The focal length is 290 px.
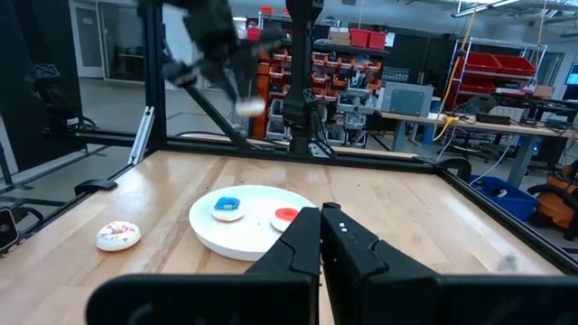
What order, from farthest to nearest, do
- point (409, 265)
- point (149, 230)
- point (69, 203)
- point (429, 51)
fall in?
point (429, 51)
point (69, 203)
point (149, 230)
point (409, 265)

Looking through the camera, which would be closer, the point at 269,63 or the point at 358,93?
the point at 358,93

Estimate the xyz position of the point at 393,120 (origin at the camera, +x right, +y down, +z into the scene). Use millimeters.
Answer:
(909, -381, 2569)

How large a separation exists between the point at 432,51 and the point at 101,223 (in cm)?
393.3

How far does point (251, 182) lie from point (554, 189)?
7.995 feet

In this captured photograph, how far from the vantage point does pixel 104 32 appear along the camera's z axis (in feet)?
12.30

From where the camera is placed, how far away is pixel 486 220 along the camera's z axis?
0.53 meters

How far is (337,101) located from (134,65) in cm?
315.0

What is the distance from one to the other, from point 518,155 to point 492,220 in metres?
2.45

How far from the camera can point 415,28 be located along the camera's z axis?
11.527ft

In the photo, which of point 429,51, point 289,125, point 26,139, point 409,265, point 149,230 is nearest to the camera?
point 409,265

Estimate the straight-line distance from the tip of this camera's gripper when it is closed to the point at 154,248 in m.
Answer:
0.33

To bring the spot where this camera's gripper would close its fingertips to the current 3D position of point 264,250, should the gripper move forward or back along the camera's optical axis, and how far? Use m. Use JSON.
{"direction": "forward", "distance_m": 0.248}

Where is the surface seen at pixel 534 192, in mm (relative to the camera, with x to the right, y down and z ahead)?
(1902, 226, 2254)

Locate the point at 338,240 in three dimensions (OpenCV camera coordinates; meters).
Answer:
(0.013, 0.020, 0.077)

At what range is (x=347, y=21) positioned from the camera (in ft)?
11.52

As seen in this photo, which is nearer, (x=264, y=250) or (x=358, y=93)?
(x=264, y=250)

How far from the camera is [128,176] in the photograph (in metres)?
0.56

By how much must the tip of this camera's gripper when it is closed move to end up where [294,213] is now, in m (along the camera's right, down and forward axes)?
(-0.003, 0.058, 0.341)

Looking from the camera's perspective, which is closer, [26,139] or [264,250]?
[264,250]

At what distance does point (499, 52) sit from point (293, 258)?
4.69 m

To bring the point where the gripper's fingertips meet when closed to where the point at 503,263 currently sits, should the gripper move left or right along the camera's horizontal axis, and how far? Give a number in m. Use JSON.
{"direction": "right", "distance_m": 0.292}

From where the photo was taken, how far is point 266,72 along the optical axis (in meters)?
2.30

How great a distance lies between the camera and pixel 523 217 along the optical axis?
2.13m

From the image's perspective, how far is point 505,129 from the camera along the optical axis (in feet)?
6.81

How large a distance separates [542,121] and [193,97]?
3208 mm

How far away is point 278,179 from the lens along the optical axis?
62.4 cm
